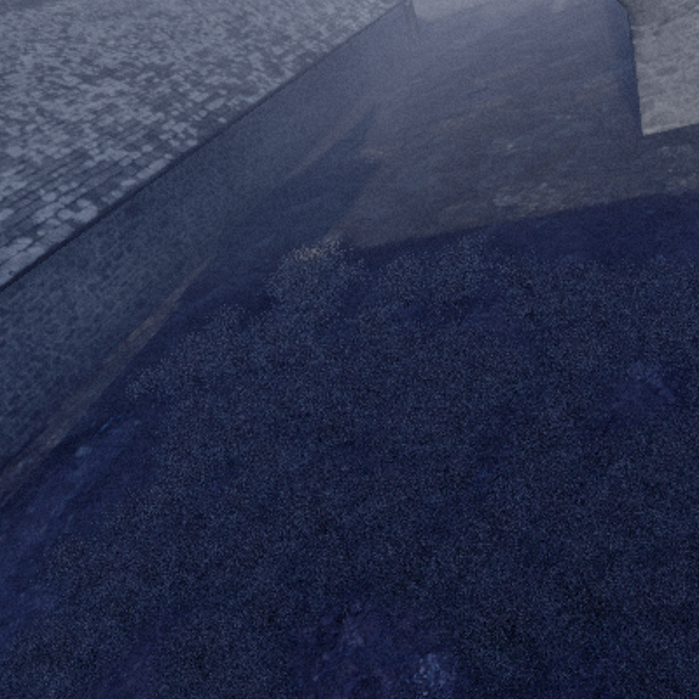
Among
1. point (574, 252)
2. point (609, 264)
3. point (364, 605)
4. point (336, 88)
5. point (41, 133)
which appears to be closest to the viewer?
point (364, 605)

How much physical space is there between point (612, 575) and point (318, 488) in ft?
12.4

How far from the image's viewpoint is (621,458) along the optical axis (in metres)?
6.34

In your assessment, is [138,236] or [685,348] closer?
[685,348]

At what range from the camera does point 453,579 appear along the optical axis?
6.11 meters

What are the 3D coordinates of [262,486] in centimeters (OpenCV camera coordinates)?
(-119, 192, 830)

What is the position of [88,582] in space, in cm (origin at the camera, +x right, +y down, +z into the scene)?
(-342, 306, 807)

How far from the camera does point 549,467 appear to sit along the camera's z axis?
6.50 meters

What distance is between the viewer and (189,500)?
901cm

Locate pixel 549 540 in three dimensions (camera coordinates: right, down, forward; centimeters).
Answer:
(212, 199, 585)

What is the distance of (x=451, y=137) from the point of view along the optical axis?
18.4 metres

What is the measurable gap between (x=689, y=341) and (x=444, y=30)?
1504 inches

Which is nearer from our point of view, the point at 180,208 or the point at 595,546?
the point at 595,546

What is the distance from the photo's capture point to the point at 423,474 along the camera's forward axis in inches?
281

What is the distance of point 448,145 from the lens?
17.8 meters

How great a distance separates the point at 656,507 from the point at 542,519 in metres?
1.17

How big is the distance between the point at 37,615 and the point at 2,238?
8.15 metres

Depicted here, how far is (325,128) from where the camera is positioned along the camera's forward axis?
2515 cm

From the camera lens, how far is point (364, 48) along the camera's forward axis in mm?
29795

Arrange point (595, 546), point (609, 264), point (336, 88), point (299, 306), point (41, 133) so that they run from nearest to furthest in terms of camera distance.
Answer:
point (595, 546) < point (609, 264) < point (299, 306) < point (41, 133) < point (336, 88)

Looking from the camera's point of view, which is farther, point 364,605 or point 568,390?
point 568,390

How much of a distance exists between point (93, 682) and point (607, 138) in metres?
15.0

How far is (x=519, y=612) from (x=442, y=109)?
20.5 metres
